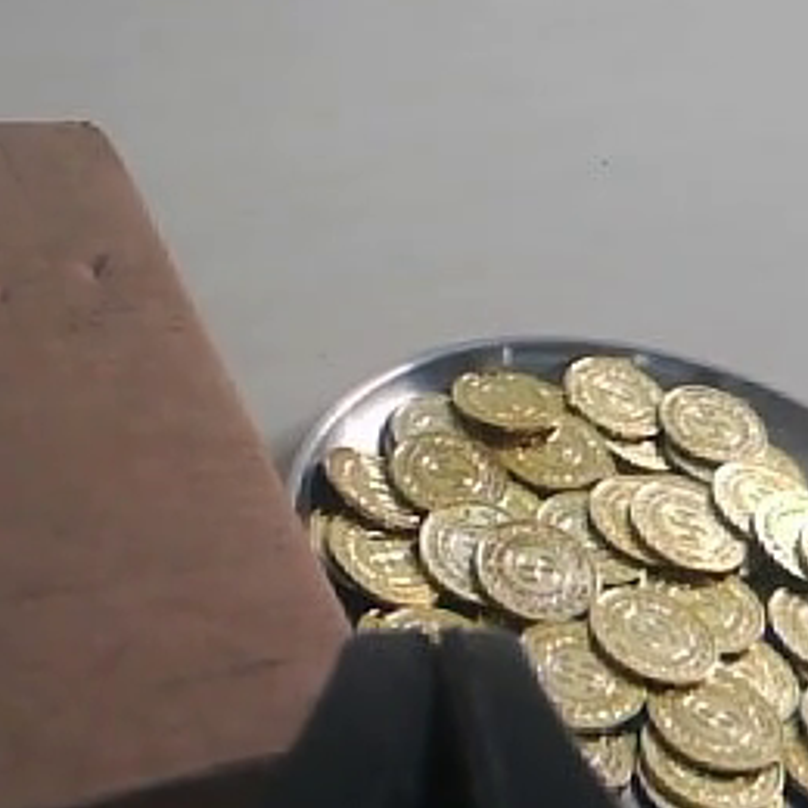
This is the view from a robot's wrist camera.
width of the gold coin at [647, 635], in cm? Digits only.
3.4
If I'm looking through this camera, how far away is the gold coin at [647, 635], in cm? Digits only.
39.6
